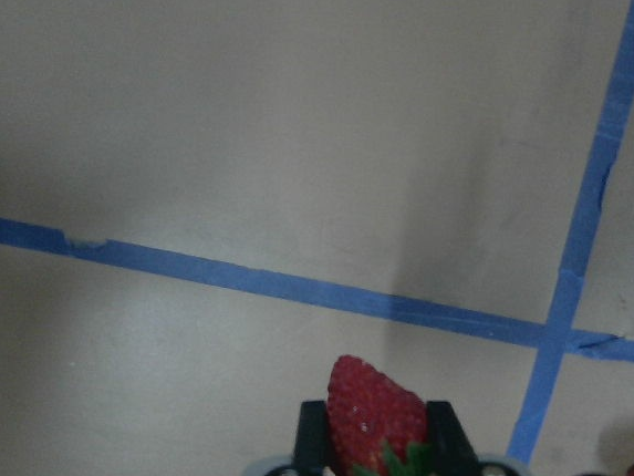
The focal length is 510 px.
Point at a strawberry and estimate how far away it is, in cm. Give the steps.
Position in the image: (381, 452)
Edge pixels: (330, 431), (426, 425)
Apparent size = sqrt((426 - 330)^2 + (431 - 425)^2) = 96 px
True size: about 2.6 cm
Distance = focal length * true size / apparent size = 510 * 2.6 / 96 = 13.8 cm
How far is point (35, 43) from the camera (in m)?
0.18
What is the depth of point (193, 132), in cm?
18.6
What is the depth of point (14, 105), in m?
0.19
